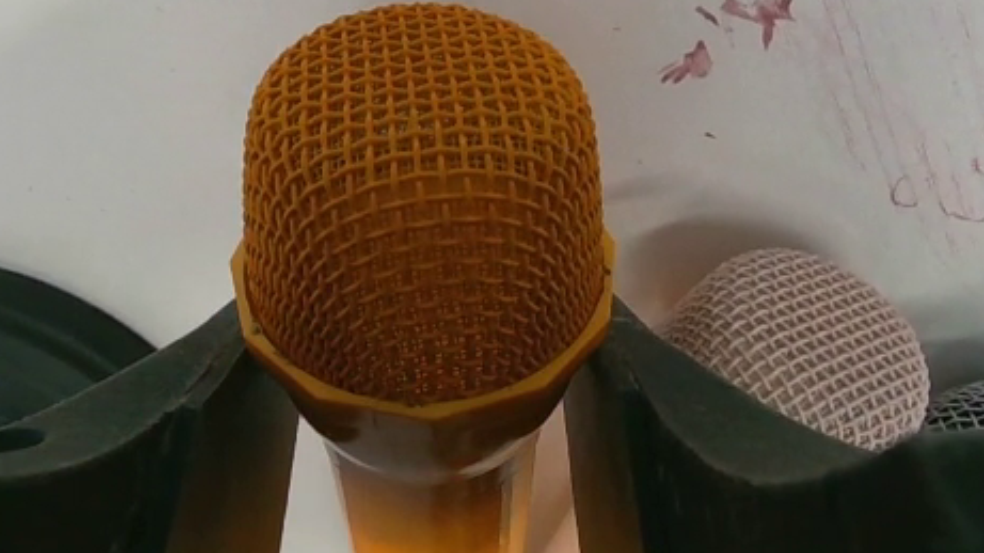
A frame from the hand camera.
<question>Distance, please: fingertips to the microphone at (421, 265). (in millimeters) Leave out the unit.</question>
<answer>55</answer>
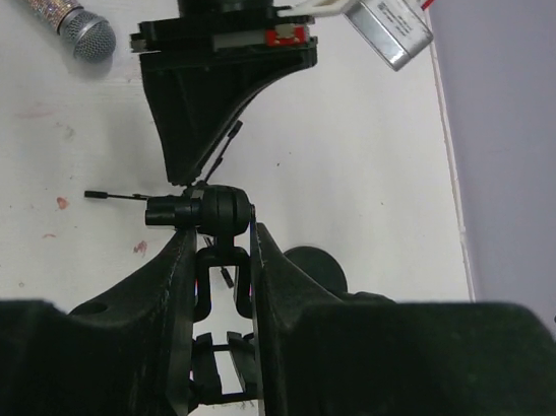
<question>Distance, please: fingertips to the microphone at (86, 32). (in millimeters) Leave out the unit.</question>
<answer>325</answer>
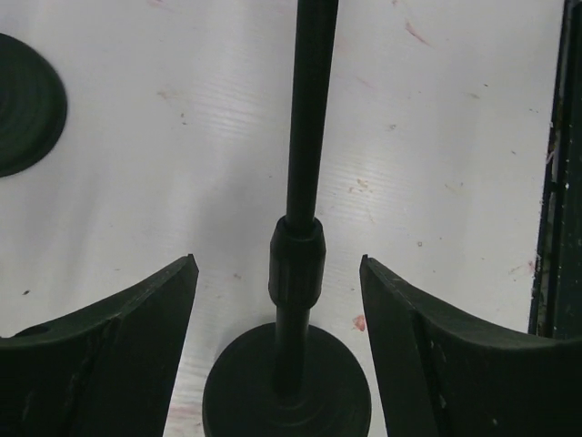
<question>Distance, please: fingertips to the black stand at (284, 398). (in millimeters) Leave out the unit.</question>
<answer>106</answer>
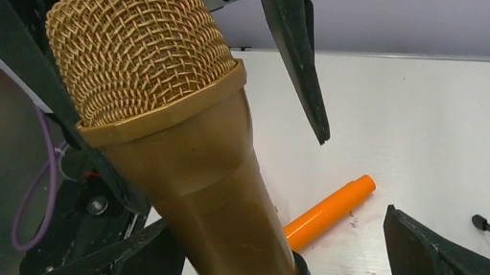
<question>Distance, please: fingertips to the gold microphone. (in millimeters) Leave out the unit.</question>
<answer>77</answer>
